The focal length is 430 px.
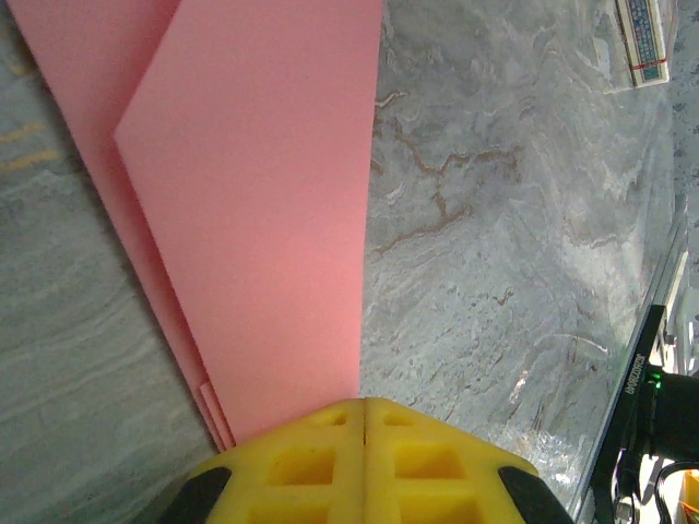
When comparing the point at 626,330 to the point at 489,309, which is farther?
the point at 626,330

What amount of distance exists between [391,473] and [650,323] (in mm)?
382

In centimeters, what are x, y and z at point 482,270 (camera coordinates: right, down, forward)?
(4.2, 0.2, 14.2)

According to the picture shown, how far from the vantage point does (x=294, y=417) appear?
0.085 meters

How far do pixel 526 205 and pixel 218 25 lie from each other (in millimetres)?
133

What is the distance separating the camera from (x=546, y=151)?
17.9cm

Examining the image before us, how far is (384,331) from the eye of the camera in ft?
0.350

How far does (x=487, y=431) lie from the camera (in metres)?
0.151

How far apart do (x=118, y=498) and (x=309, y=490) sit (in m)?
0.030

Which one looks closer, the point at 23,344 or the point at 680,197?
the point at 23,344

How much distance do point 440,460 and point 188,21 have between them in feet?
0.265

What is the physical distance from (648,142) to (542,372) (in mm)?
251

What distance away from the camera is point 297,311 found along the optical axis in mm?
84

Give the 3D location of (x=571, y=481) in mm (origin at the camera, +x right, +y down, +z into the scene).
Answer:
(117, 118, 228)

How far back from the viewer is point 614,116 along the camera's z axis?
0.255 meters

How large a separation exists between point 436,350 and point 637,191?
0.272 m

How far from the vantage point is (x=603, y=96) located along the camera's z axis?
0.238 metres

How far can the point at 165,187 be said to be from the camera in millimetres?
64

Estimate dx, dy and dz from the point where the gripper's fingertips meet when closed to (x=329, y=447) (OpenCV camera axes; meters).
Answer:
(-0.006, -0.005, -0.022)

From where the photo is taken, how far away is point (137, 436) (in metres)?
0.065

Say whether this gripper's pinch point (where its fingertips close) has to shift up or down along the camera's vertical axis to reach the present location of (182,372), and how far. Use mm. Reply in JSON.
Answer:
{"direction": "up", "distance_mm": 17}

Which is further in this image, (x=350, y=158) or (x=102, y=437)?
(x=350, y=158)

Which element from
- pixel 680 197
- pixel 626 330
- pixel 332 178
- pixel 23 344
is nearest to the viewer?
pixel 23 344

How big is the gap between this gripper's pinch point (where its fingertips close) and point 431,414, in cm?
3.9

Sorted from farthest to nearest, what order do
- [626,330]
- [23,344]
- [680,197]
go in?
[680,197]
[626,330]
[23,344]

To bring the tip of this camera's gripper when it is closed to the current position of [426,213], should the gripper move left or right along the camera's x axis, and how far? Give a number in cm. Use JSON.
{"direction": "right", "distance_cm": 1.8}

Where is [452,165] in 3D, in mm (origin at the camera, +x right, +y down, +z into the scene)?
(29, -29, 126)
